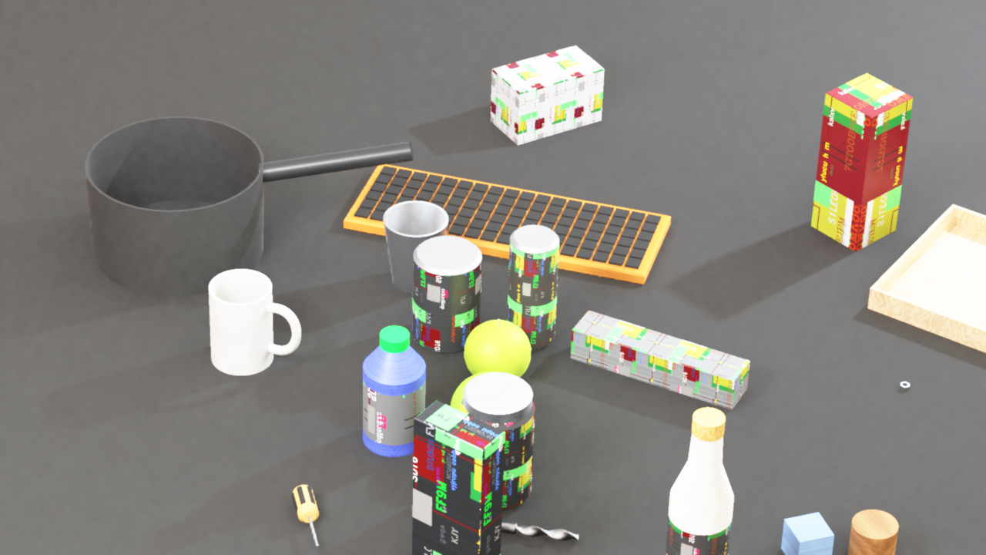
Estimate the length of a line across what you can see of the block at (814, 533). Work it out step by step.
Physical size ≈ 4.9 cm
Edge pixels: (783, 533), (833, 533)
Apparent size = 833 − 783 = 50 px
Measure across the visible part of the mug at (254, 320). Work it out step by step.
Physical size ≈ 10.9 cm
Edge pixels: (253, 271), (257, 372)
Apparent size = √((257 − 253)² + (372 − 271)²) = 101 px
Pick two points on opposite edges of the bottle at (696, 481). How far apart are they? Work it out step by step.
Physical size ≈ 5.0 cm
Edge pixels: (676, 480), (729, 484)
Apparent size = √((729 − 676)² + (484 − 480)²) = 53 px
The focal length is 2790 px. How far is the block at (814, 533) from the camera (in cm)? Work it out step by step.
Depth = focal length × physical size / apparent size = 2790 × 4.9 / 50 = 273.4 cm
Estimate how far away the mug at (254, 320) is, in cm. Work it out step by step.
Depth = focal length × physical size / apparent size = 2790 × 10.9 / 101 = 301.1 cm
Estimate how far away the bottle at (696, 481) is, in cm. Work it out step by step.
Depth = focal length × physical size / apparent size = 2790 × 5.0 / 53 = 263.2 cm
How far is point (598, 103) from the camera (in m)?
3.431
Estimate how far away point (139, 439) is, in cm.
290.0
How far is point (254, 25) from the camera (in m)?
3.621
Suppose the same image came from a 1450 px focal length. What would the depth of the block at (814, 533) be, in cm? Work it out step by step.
Depth = focal length × physical size / apparent size = 1450 × 4.9 / 50 = 142.1 cm
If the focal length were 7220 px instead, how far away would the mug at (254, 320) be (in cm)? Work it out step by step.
Depth = focal length × physical size / apparent size = 7220 × 10.9 / 101 = 779.2 cm
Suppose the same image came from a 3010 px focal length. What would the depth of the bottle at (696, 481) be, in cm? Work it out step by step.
Depth = focal length × physical size / apparent size = 3010 × 5.0 / 53 = 284.0 cm
